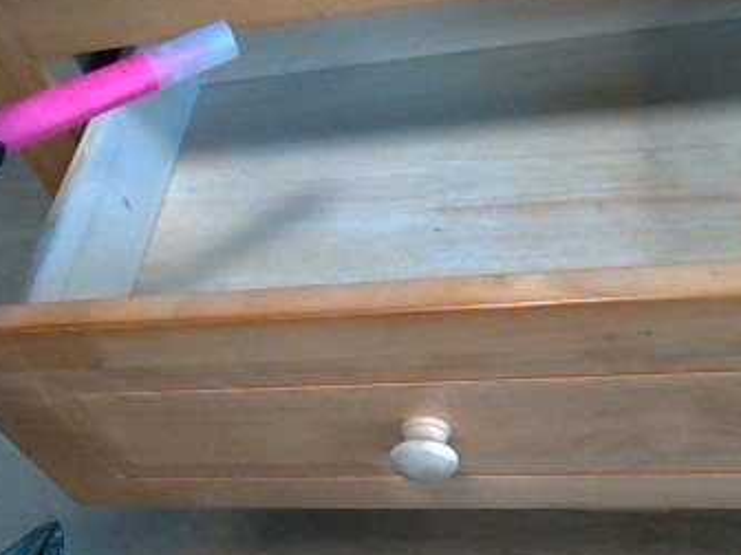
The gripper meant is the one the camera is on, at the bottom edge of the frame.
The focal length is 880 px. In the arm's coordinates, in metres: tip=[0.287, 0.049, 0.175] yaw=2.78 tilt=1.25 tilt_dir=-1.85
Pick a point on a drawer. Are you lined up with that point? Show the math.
Drawer: pixel (625, 415)
Where the gripper would land if it went straight down: below the picture
Error right in the picture ~ 0.051 m
Error up in the picture ~ 0.135 m
Picture right, in the arm's axes = (cos(yaw), sin(yaw)) = (cos(2.78), sin(2.78)) = (-0.935, 0.354)
Picture up, in the arm's axes = (-sin(yaw), cos(yaw)) = (-0.354, -0.935)
Move = error right * picture right + error up * picture up = 0.051 * (-0.935, 0.354) + 0.135 * (-0.354, -0.935) = (-0.095, -0.108) m
Target = tip + move = (0.287, 0.049) + (-0.095, -0.108) = (0.192, -0.059) m
Distance to move = sqrt((-0.095)**2 + (-0.108)**2) = 0.144 m
Lined up (within 0.02 m)? 0.144 >= 0.02, so no
